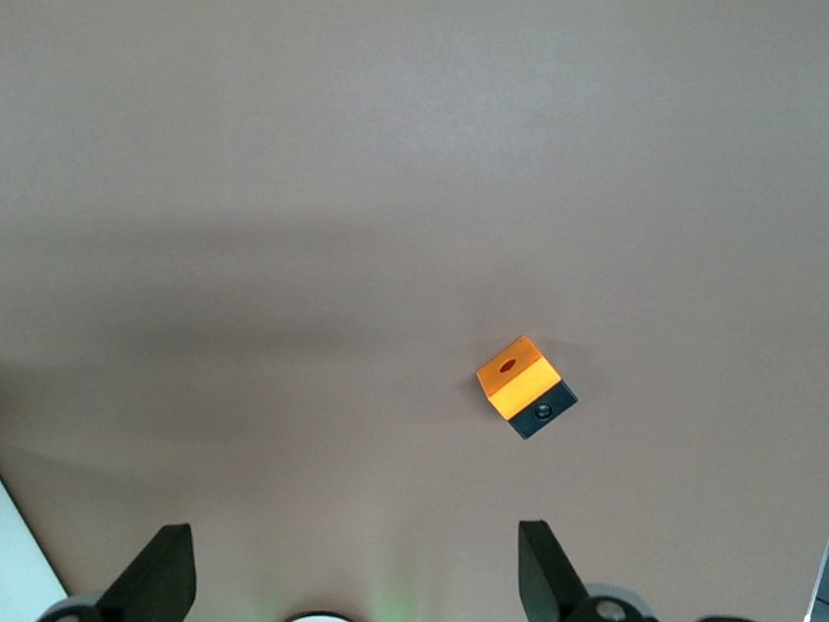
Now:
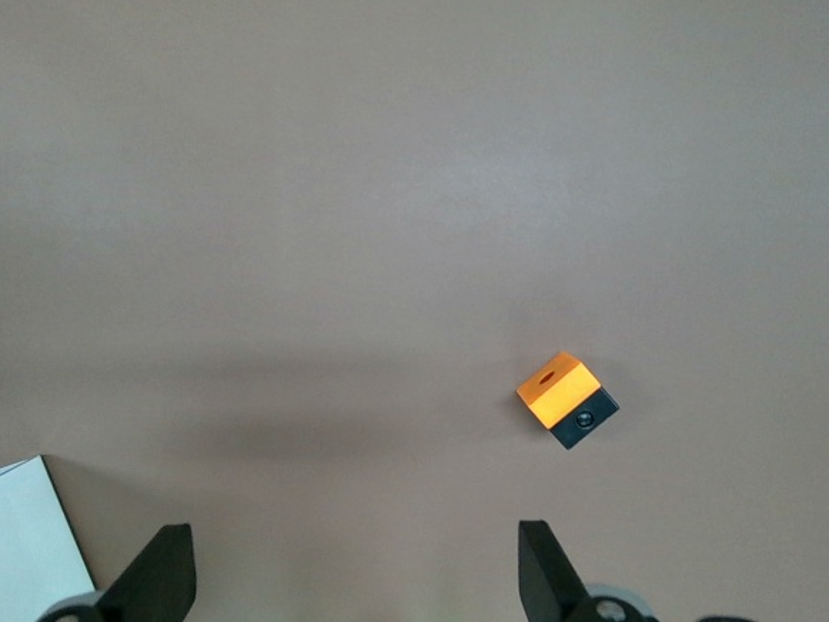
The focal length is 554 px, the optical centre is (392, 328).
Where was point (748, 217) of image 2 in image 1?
[722, 202]
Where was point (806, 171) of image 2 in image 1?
[785, 155]
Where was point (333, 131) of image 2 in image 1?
[282, 92]
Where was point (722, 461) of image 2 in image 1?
[671, 439]
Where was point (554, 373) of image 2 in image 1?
[515, 361]
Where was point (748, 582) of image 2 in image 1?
[682, 545]
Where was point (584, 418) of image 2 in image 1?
[542, 410]
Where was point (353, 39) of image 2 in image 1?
out of view
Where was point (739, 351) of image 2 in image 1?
[698, 337]
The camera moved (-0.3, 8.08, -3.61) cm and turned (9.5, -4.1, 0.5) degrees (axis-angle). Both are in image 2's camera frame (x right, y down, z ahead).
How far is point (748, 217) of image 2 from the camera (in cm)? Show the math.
In image 1: (722, 202)
Lens distortion: small
With the camera's turn undone = (722, 202) rotated by (-9.5, 4.1, -0.5) degrees = (768, 289)
Disparity in y = 289 − 217 = 72 px
Pixels from centre = 289 − 328 = -39 px
Depth = (focal length × move down − pixels from centre × move ahead) ÷ disparity = (554 × 8.08 − (-39) × (-3.61)) ÷ 72 = (4476.32 − 140.79) ÷ 72 = 4335.53 ÷ 72 = 60.2 cm
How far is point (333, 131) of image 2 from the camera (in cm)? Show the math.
In image 1: (282, 92)
Lens distortion: small
With the camera's turn undone = (282, 92) rotated by (-9.5, 4.1, -0.5) degrees = (326, 197)
Disparity in y = 197 − 131 = 66 px
Pixels from centre = 197 − 328 = -131 px
Depth = (focal length × move down − pixels from centre × move ahead) ÷ disparity = (554 × 8.08 − (-131) × (-3.61)) ÷ 66 = (4476.32 − 472.91) ÷ 66 = 4003.41 ÷ 66 = 60.7 cm
